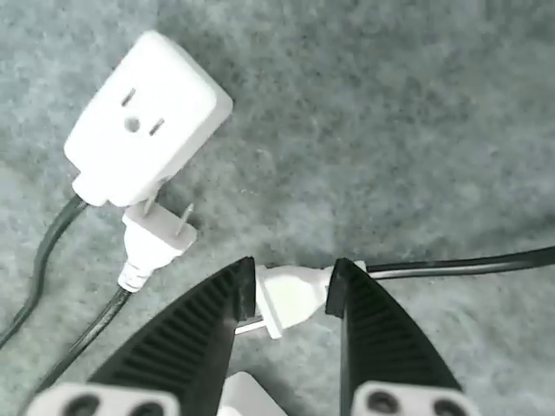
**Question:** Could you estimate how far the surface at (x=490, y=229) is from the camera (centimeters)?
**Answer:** About 12.7 cm.

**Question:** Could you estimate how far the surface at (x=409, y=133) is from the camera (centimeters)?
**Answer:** About 12.8 cm.

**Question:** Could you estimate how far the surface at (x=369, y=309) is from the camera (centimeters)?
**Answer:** About 10.3 cm.

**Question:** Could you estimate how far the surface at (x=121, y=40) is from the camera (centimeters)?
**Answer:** About 14.7 cm.

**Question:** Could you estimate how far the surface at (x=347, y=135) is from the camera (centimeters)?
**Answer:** About 13.4 cm.

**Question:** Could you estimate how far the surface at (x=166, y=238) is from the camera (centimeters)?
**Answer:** About 15.3 cm.

